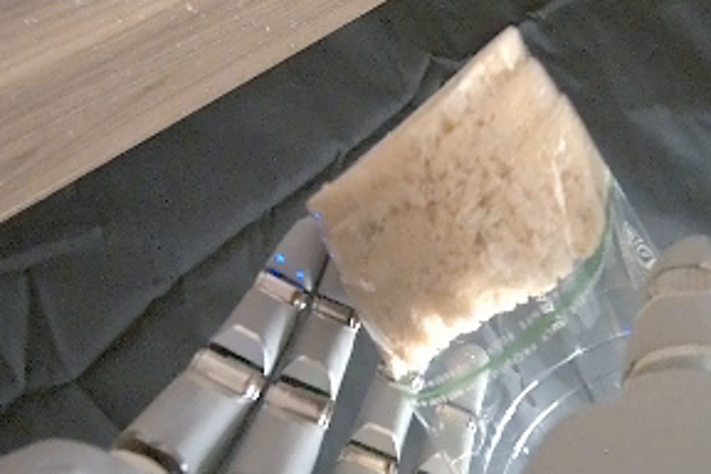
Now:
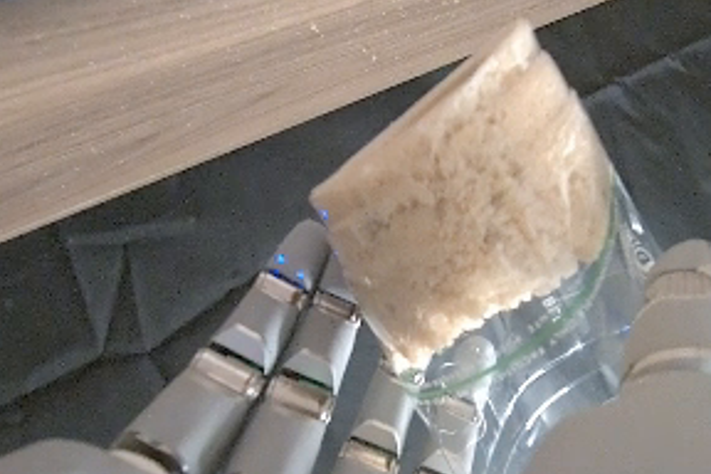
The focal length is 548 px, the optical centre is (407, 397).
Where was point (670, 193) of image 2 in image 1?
[599, 130]
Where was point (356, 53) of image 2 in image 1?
[246, 26]
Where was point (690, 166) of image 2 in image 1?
[613, 97]
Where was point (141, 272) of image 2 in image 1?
[51, 297]
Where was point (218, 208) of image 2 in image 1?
[125, 213]
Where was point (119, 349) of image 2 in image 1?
[43, 381]
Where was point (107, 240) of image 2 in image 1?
[6, 268]
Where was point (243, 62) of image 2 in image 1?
[116, 58]
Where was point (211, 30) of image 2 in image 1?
[67, 31]
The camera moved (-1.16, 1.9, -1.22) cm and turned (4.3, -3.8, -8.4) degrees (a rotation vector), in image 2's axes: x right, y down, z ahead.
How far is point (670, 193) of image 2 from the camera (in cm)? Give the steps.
Same point in image 1: (599, 130)
Lens distortion: small, but non-square pixels can throw off triangulation
Depth ≈ 60.9 cm
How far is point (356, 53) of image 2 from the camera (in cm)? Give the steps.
Same point in image 1: (246, 26)
Lens distortion: small, but non-square pixels can throw off triangulation
Depth ≈ 36.7 cm
